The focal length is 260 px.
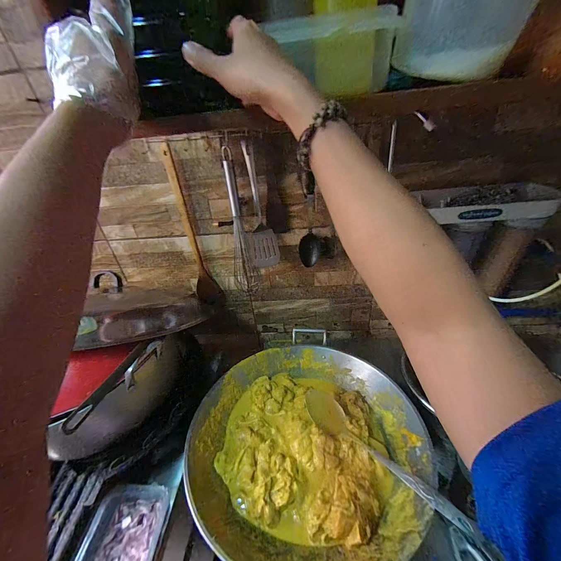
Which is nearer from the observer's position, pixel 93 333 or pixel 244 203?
pixel 93 333

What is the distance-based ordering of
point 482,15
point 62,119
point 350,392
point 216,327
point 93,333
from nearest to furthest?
1. point 62,119
2. point 482,15
3. point 93,333
4. point 350,392
5. point 216,327

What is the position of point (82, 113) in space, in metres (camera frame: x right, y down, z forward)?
(-0.136, -0.114, 0.178)

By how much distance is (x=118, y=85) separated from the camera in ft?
0.645

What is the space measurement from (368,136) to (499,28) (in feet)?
0.962

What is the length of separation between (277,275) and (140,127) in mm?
570

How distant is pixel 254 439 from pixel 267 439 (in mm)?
32

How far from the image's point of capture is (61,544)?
46.7 centimetres

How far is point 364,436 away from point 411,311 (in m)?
0.437

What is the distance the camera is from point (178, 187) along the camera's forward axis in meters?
0.636

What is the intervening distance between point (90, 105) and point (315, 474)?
0.596 meters

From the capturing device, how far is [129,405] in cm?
64.8

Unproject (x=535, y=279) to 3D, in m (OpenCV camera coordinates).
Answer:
(0.695, -0.002, 0.706)

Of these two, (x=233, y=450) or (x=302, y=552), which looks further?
(x=233, y=450)

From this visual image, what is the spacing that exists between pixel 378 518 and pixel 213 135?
803 mm

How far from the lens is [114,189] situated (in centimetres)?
66.8

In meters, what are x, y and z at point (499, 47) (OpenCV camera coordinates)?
(0.238, -0.252, 0.281)

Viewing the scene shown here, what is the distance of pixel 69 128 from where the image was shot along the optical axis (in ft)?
0.562

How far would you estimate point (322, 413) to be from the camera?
0.564 meters

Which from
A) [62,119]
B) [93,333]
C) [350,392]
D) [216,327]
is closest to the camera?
[62,119]

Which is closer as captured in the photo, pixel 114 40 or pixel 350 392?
pixel 114 40

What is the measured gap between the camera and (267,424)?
0.567 m

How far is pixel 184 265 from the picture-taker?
2.597ft
